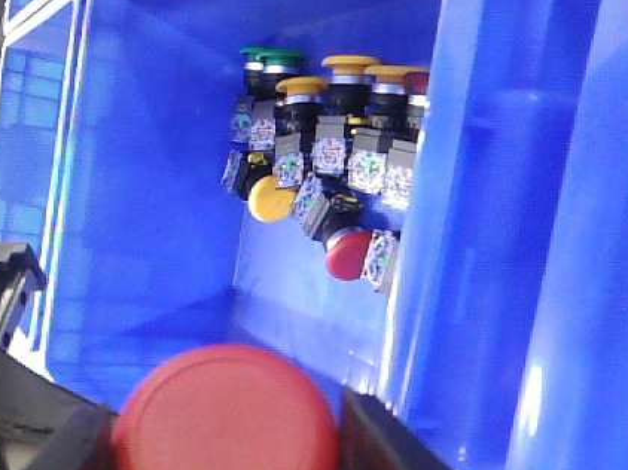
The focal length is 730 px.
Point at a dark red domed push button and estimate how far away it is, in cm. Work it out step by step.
Pixel: (223, 439)
Opposite edges: (116, 457), (335, 457)
Span in the image = 335 − 116 = 219 px
Actual span ≈ 3.1 cm
Depth = focal length × actual span / span in the image = 730 × 3.1 / 219 = 10.3 cm
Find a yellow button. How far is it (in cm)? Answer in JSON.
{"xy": [270, 204], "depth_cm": 52.7}
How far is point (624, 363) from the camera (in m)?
0.137
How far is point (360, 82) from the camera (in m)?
0.429
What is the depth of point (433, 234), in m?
0.180
